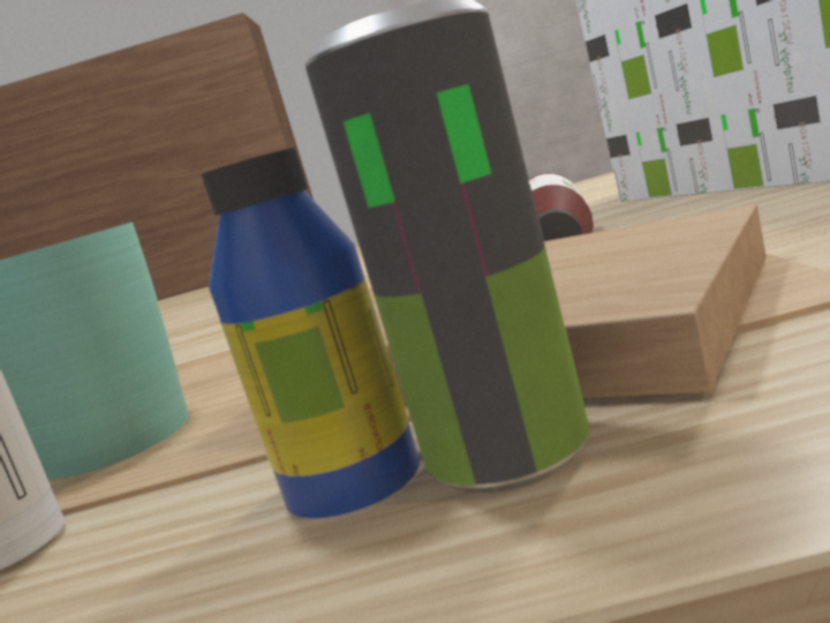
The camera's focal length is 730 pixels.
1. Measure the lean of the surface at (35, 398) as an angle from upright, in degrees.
4 deg
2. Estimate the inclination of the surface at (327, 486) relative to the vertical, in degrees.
0 deg
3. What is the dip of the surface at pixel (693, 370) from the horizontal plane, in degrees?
90 deg
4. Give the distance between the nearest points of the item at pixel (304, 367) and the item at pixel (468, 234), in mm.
4 millimetres
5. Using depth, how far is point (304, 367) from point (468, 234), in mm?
64 millimetres
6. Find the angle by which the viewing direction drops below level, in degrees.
12 deg
